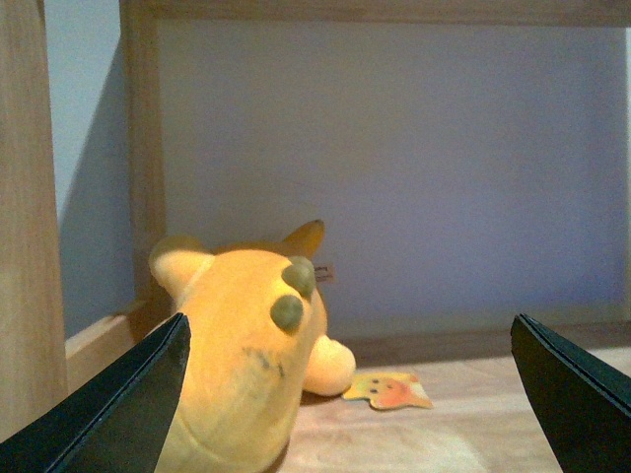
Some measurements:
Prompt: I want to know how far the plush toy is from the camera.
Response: around 24.2 cm

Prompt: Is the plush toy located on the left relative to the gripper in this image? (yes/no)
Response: yes

